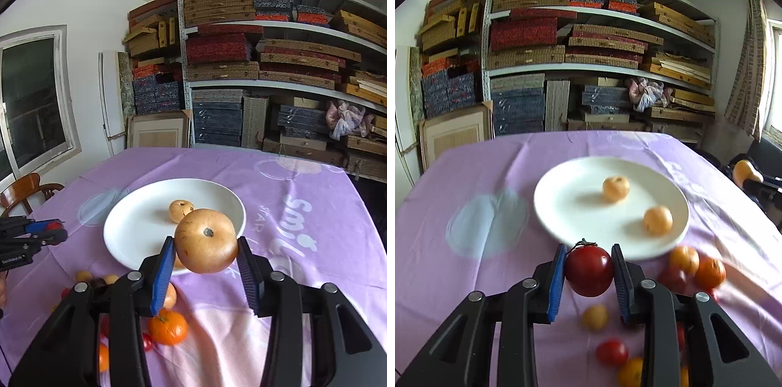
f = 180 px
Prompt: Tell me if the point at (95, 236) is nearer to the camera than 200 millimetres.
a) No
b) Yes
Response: a)

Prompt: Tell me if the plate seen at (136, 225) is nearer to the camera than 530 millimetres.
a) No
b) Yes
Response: b)

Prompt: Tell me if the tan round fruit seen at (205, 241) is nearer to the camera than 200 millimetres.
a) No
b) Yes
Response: b)

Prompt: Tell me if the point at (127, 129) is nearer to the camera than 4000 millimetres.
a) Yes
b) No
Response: a)

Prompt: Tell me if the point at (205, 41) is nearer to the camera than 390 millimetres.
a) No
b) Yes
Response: a)

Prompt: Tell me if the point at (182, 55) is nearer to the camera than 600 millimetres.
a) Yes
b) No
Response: b)

